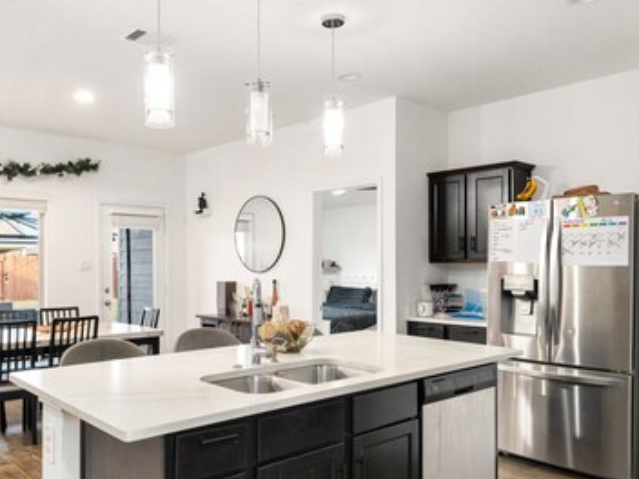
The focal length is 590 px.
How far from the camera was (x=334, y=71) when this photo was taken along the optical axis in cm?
430

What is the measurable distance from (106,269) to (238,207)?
1.62 metres

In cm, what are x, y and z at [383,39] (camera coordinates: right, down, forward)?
(38, -122, 372)

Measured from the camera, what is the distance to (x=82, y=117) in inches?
212

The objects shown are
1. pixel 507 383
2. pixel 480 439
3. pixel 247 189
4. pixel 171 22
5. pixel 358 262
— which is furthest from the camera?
pixel 358 262

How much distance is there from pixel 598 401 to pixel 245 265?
12.1 ft

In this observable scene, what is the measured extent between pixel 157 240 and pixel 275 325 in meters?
4.64

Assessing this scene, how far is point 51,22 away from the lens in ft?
10.9

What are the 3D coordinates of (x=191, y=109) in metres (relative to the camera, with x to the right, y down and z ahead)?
(-1.15, -1.15, 5.23)

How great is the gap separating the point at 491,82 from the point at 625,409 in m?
2.49

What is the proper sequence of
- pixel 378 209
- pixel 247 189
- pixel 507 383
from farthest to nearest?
pixel 247 189 → pixel 378 209 → pixel 507 383

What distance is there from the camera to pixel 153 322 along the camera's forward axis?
5408mm

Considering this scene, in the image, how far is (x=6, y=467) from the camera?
3.62 meters

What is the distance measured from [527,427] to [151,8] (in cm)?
347

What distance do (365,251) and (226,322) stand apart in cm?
299

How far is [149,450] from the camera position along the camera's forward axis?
167 centimetres

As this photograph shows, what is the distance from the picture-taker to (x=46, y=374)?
2210mm

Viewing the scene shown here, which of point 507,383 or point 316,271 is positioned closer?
point 507,383

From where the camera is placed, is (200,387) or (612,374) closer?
(200,387)

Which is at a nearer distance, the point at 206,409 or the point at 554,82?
the point at 206,409

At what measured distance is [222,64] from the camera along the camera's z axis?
13.4 ft

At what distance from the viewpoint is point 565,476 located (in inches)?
149

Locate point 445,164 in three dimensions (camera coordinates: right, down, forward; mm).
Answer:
(1118, -667, 5440)
